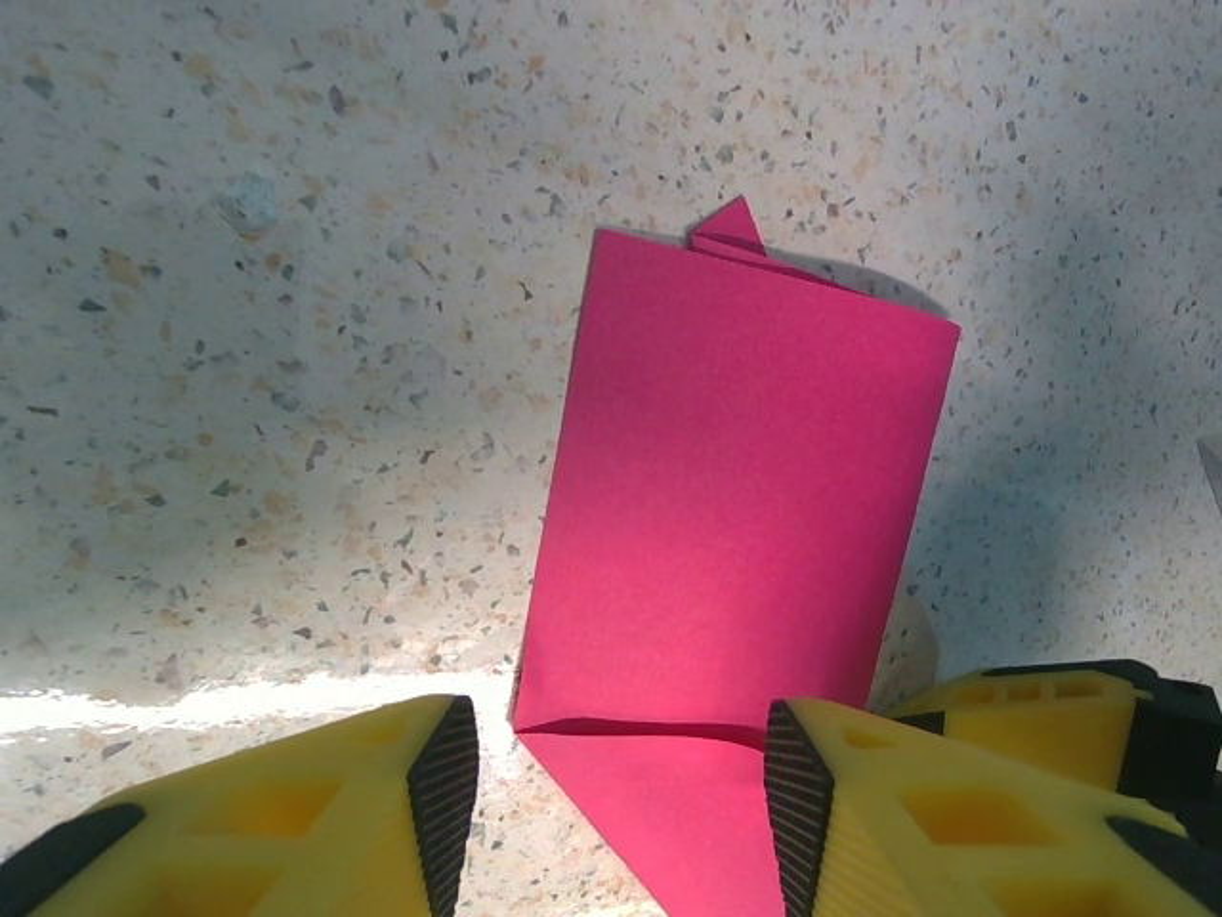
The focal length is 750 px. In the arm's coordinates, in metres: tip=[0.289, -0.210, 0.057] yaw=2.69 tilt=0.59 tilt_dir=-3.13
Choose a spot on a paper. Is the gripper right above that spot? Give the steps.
Paper: at (753, 405)
Spot straight below the gripper: (486, 598)
Gap right in the picture ≈ 0.056 m
Gap up in the picture ≈ 0.032 m
Picture right, in the arm's axes = (cos(yaw), sin(yaw)) = (cos(2.69), sin(2.69)) = (-0.900, 0.436)
Picture up, in the arm's axes = (-sin(yaw), cos(yaw)) = (-0.436, -0.900)
Move = gap right · picture right + gap up · picture up = 0.056 · (-0.900, 0.436) + 0.032 · (-0.436, -0.900) = (-0.064, -0.004) m
New position = tip + move = (0.289, -0.210) + (-0.064, -0.004) = (0.225, -0.214) m
Distance to move = √((-0.064)² + (-0.004)²) = 0.064 m
Lined up (within 0.02 m)? 0.064 ≥ 0.02, so no
